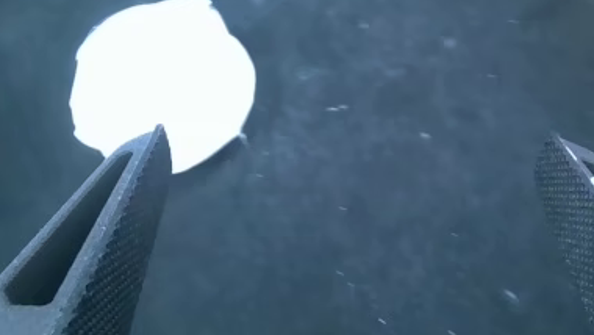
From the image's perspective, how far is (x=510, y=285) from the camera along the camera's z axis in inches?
8.86

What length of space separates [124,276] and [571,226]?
0.097m

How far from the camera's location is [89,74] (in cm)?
34.3

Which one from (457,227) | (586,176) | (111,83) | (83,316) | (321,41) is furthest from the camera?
(111,83)

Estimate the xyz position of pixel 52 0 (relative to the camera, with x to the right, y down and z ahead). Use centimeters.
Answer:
(-18.1, -12.3, 38.3)

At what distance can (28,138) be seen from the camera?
13.19 inches

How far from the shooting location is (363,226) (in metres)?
0.255

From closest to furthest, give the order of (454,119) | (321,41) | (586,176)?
(586,176) < (454,119) < (321,41)

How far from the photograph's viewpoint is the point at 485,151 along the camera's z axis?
253 mm

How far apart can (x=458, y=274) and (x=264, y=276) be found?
0.313 feet

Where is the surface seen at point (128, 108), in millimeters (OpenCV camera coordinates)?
(-105, -37, 322)

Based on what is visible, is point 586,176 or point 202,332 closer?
point 586,176

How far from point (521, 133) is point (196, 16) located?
0.707 ft

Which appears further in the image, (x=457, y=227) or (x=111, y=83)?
(x=111, y=83)

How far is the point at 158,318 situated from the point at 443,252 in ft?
0.489

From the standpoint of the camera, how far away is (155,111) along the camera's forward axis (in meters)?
0.315

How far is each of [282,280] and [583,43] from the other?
0.200 meters

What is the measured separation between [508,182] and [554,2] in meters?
0.110

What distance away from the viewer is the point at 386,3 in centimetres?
30.5

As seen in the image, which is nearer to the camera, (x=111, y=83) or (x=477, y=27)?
(x=477, y=27)

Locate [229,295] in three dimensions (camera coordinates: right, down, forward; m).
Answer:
(-0.035, 0.065, 0.261)

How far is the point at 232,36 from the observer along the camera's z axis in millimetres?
326

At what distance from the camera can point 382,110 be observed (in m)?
0.278
